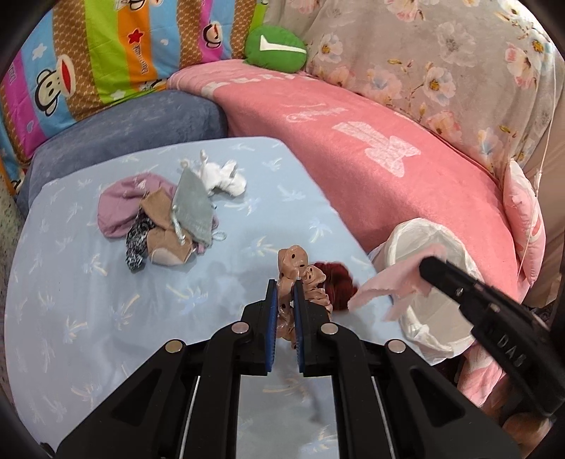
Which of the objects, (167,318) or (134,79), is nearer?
(167,318)

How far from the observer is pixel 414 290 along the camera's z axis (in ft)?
0.476

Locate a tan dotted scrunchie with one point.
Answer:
(292, 262)

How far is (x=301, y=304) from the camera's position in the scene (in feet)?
0.309

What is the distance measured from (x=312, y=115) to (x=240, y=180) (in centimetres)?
32.1

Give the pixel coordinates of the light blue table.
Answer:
[88, 290]

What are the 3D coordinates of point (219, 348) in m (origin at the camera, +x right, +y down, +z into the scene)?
(-0.024, 0.042, 0.066)

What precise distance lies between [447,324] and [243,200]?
0.472 meters

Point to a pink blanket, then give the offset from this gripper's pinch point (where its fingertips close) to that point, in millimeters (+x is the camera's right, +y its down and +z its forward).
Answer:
(371,148), offset (197, -228, 328)

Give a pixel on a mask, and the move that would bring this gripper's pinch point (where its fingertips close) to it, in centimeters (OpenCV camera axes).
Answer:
[166,219], offset (-13.8, -4.8, 9.1)

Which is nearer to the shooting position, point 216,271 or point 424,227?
point 216,271

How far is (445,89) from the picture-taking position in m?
0.583

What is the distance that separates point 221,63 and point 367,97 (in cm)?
75.0

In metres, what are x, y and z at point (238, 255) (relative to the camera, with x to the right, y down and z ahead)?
(-0.063, 0.031, 0.276)

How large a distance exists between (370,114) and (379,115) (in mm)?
56

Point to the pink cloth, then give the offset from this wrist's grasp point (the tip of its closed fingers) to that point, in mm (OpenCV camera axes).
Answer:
(392,282), offset (82, 6, 22)

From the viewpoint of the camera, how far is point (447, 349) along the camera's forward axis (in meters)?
0.214

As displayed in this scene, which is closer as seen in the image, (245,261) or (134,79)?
(245,261)

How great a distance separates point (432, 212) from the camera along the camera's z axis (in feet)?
1.214

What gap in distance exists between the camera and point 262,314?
89 millimetres

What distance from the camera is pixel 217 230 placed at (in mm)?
294

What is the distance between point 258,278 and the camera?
26.0 cm

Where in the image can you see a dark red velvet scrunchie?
[337, 282]
